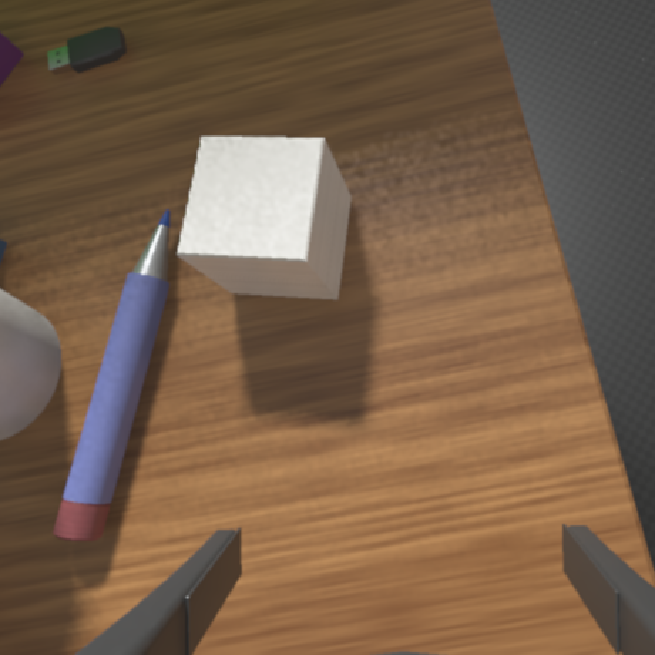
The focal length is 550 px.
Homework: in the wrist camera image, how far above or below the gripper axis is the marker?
up: 3.4 cm
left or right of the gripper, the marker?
left
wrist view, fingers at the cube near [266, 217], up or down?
up
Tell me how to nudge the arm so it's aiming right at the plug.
left: 16.0 cm, up: 20.1 cm
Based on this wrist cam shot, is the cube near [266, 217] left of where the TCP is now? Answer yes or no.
yes
